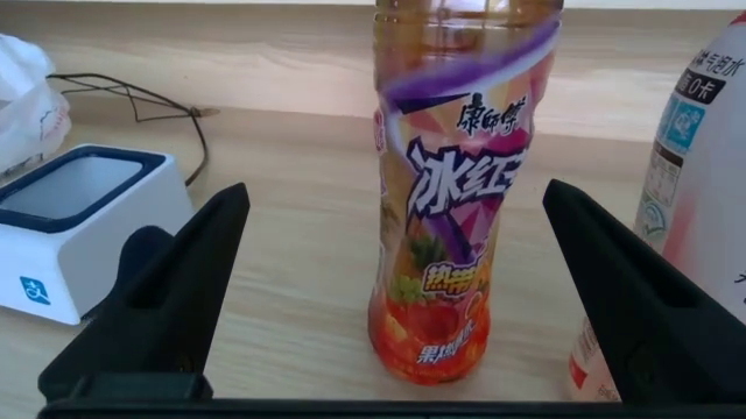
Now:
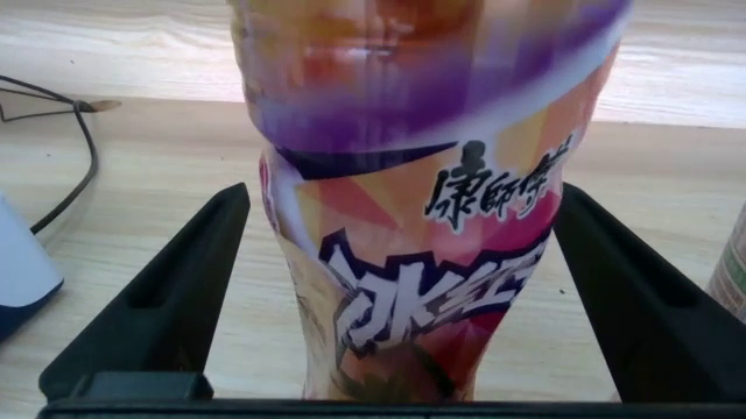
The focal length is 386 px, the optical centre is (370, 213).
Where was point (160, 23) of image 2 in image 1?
[257, 48]
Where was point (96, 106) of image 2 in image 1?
[201, 113]
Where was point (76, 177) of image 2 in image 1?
[194, 163]
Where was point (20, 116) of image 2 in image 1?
[148, 118]
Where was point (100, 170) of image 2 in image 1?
[211, 158]
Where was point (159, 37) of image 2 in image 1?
[255, 59]
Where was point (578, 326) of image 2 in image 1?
hidden
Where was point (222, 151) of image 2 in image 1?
[301, 149]
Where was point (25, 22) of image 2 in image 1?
[157, 48]
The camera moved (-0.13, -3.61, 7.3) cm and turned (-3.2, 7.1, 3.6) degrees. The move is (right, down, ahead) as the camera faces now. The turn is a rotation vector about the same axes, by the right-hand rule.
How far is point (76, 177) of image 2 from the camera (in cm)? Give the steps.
Same point in image 1: (194, 163)
Lens distortion: small
With the camera's turn undone = (194, 163) rotated by (3.2, -7.1, -3.6) degrees = (127, 150)
Parallax in x = 127 − 76 = 51 px
Pixels from centre = 127 − 370 = -243 px
Depth = (focal length × move right − pixels from centre × move ahead) ÷ parallax = (386 × (-0.13) − (-243) × 7.3) ÷ 51 = (-50.18 − (-1773.9)) ÷ 51 = 1723.72 ÷ 51 = 33.8 cm
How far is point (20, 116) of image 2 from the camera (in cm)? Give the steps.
Same point in image 1: (148, 118)
Lens distortion: small
With the camera's turn undone = (148, 118) rotated by (3.2, -7.1, -3.6) degrees = (68, 103)
Parallax in x = 68 − 20 = 48 px
Pixels from centre = 68 − 370 = -302 px
Depth = (focal length × move right − pixels from centre × move ahead) ÷ parallax = (386 × (-0.13) − (-302) × 7.3) ÷ 48 = (-50.18 − (-2204.6)) ÷ 48 = 2154.42 ÷ 48 = 44.9 cm
